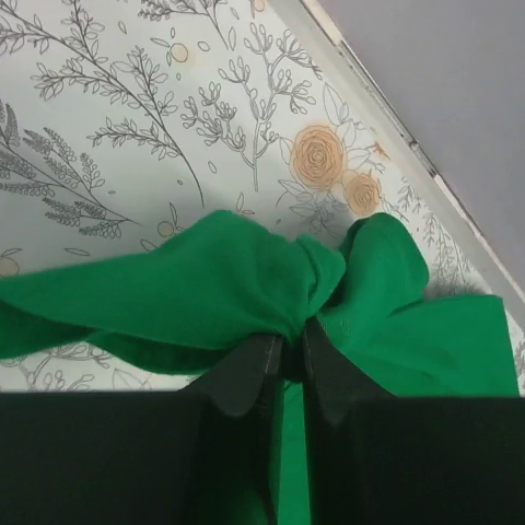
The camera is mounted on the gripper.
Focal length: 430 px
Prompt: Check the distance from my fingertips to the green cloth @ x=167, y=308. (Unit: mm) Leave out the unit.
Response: 42

